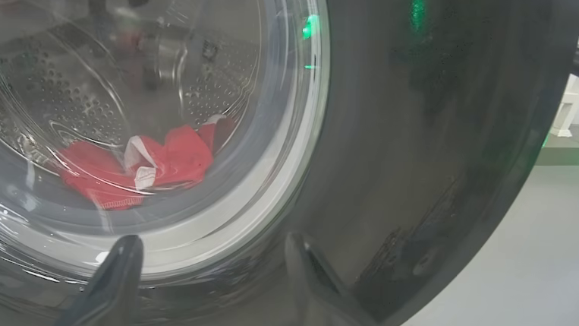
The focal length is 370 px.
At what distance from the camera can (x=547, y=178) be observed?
148.9 centimetres

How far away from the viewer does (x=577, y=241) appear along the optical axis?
3.653 ft

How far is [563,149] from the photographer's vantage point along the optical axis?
1.61 meters

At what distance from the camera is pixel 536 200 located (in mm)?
1319

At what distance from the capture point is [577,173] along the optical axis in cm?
157.5

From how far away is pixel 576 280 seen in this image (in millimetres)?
949

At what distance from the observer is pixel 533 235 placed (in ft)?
3.64

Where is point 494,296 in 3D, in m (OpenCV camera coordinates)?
(0.435, 0.289, 0.848)

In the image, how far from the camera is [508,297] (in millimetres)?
851

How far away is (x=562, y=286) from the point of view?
0.92 m
